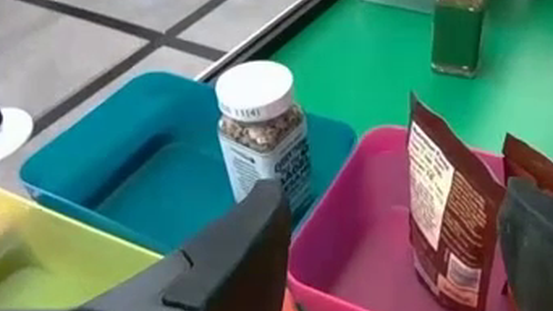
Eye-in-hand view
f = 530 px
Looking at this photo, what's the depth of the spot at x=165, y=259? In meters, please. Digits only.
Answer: 0.074
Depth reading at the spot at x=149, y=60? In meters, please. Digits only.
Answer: 2.095
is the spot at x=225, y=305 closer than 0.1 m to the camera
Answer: Yes.
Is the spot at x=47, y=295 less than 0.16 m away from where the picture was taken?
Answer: No.
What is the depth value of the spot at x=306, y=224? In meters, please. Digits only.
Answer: 0.278
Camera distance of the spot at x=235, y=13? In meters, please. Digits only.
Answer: 2.294
